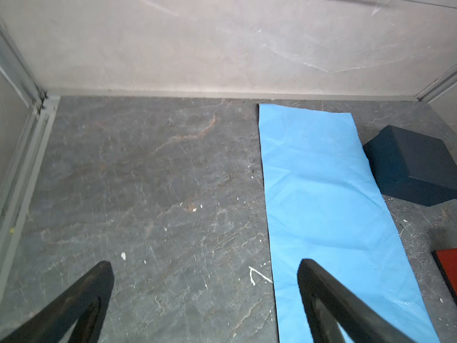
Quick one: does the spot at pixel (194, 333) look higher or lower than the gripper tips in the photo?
lower
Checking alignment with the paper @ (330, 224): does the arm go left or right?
right
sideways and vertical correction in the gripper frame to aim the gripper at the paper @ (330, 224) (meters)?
right by 0.244 m, down by 0.178 m
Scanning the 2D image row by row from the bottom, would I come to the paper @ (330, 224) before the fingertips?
no
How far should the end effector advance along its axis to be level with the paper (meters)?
0.221 m
